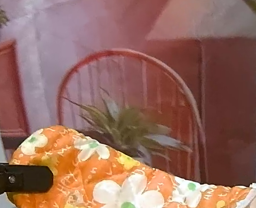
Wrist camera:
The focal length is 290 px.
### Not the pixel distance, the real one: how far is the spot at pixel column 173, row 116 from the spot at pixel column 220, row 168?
Estimated: 15.6 centimeters.

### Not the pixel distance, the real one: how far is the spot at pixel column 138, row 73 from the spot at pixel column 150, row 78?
Estimated: 3.3 centimeters.

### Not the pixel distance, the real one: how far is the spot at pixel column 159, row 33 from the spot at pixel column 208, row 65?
Estimated: 13.2 centimeters.

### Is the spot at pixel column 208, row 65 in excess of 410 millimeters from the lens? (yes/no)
yes

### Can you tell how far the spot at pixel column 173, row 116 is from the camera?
Roughly 65.7 centimeters from the viewpoint.

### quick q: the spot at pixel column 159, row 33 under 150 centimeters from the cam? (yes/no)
yes

